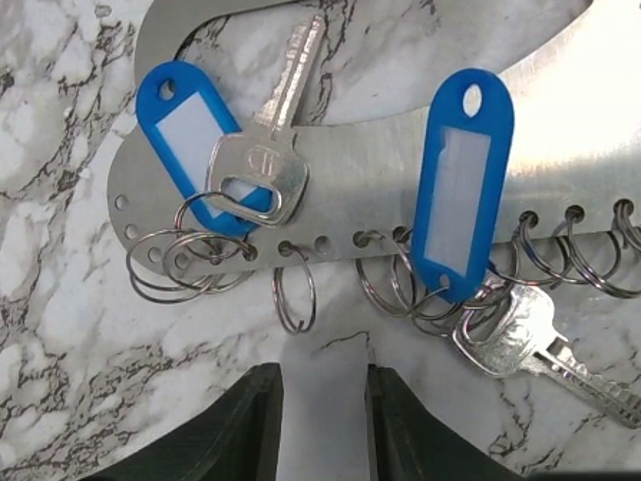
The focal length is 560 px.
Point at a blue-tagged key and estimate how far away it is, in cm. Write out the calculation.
Location: (469, 122)
Opposite edges: (442, 296), (480, 69)
Size in the image = √((480 − 442)² + (296 − 69)²) = 230 px
Actual size ≈ 4.8 cm
Distance = focal length × actual size / size in the image = 560 × 4.8 / 230 = 11.7 cm
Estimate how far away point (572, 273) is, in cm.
13.7
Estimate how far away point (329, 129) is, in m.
0.142
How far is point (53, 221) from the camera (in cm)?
16.8
